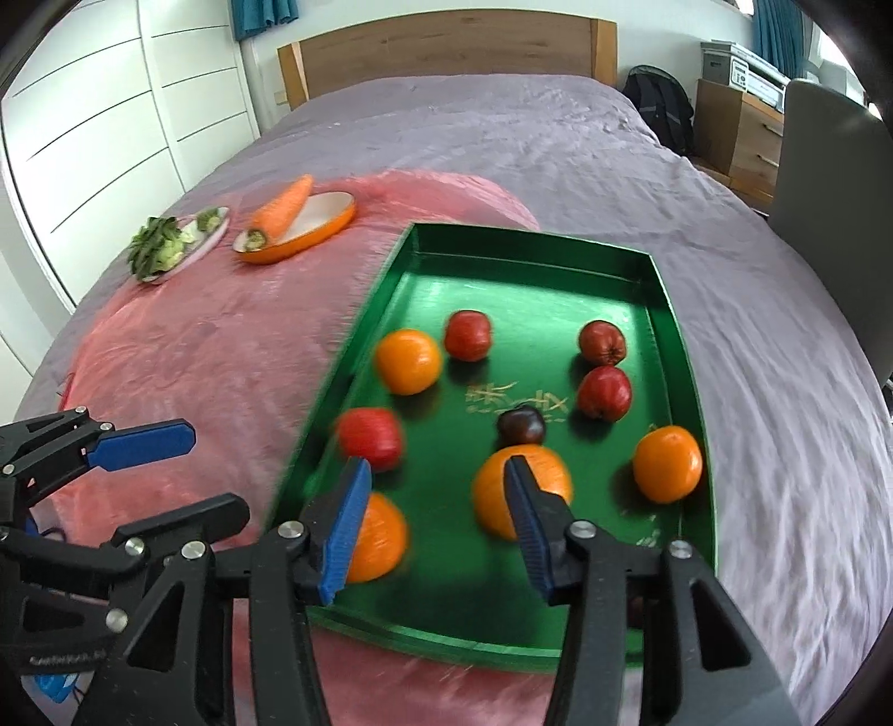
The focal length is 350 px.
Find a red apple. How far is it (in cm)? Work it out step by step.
Location: (370, 439)
Edges: (337, 439), (403, 439)
Span in pixels = 403 - 337 = 66 px
Physical span ≈ 3.4 cm
Depth = focal length · physical span / span in pixels = 350 · 3.4 / 66 = 18.0 cm
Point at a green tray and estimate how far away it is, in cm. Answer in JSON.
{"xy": [536, 238], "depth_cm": 26.7}
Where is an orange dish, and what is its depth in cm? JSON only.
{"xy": [313, 232], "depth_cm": 34.1}
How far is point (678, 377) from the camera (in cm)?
18.3
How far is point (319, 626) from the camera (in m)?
0.124
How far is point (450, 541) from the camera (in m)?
0.155
